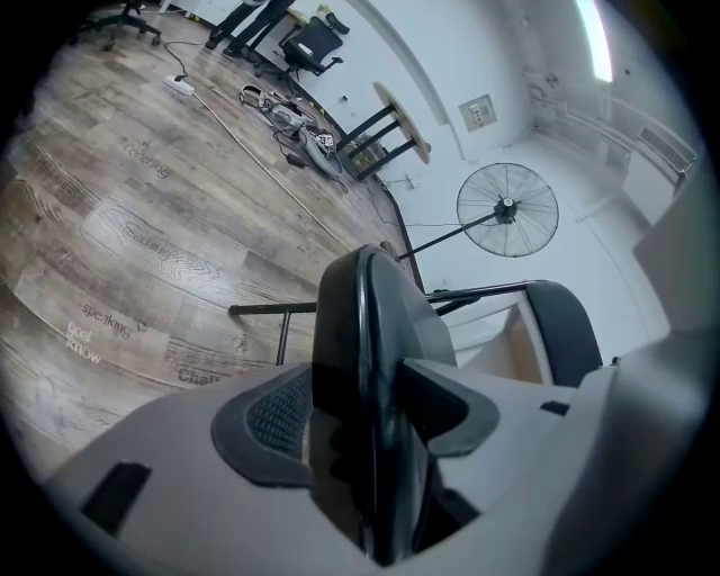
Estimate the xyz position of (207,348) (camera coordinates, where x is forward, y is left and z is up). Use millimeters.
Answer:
(301, 344, -152)

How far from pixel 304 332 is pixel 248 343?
0.631 ft

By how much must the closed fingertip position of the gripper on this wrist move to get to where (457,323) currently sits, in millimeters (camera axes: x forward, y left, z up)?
(592, -446, -136)

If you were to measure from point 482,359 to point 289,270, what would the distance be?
1677 mm

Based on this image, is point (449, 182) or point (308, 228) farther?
point (449, 182)

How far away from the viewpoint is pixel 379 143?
2065mm

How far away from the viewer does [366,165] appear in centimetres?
211.5

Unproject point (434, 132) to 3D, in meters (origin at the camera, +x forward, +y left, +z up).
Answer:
(1.970, -1.180, 2.303)

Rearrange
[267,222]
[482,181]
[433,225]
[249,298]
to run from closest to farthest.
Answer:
[249,298]
[267,222]
[482,181]
[433,225]

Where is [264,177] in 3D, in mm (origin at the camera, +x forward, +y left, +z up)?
(626, 408, 463)

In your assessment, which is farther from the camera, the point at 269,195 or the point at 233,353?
the point at 269,195

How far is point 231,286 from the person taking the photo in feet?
1.312

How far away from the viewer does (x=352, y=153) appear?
1.821 metres

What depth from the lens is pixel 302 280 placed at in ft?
2.028

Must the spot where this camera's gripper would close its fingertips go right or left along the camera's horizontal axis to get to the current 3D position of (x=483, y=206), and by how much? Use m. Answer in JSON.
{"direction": "right", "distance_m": 0.957}

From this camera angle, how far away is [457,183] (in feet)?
7.306

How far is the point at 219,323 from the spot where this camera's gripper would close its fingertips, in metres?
0.420

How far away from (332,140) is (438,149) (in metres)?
2.182

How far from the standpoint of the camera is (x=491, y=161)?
194.5cm

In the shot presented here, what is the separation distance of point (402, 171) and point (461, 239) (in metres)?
1.572

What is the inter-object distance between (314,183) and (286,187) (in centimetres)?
27.7

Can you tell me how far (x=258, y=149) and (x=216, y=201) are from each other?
454 millimetres

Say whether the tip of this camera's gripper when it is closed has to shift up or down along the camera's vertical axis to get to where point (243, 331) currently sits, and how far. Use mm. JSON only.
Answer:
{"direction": "down", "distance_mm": 75}

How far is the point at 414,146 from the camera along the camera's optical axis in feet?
5.147

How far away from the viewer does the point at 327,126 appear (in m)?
1.755

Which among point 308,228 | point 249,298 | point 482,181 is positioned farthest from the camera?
point 482,181

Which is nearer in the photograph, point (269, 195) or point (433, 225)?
point (269, 195)
